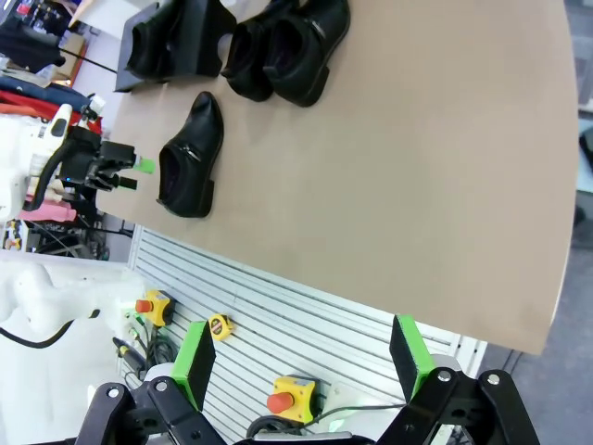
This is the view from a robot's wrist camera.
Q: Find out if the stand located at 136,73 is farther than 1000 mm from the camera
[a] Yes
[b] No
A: b
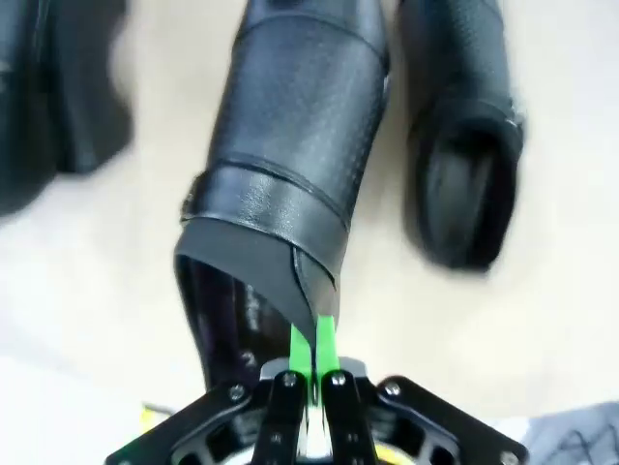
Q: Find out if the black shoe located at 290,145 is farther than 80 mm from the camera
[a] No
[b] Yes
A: b
